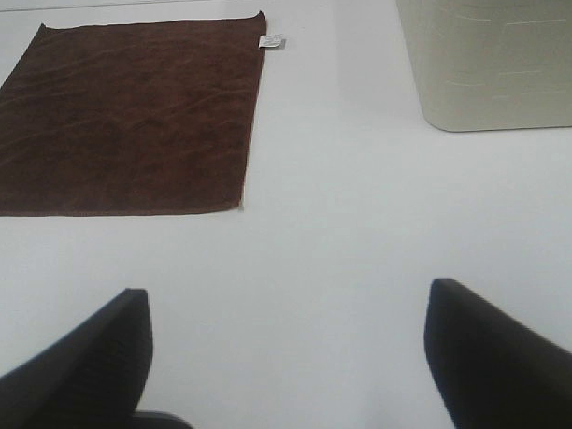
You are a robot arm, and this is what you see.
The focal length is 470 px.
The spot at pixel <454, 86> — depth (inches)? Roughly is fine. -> roughly 17 inches
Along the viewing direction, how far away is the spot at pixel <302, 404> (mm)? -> roughly 330 millimetres
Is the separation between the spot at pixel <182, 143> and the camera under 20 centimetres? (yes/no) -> no
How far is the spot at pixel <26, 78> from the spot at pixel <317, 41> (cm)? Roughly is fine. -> roughly 37 centimetres
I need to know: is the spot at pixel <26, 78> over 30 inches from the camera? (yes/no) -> no
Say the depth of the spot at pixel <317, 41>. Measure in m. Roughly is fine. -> roughly 0.59 metres
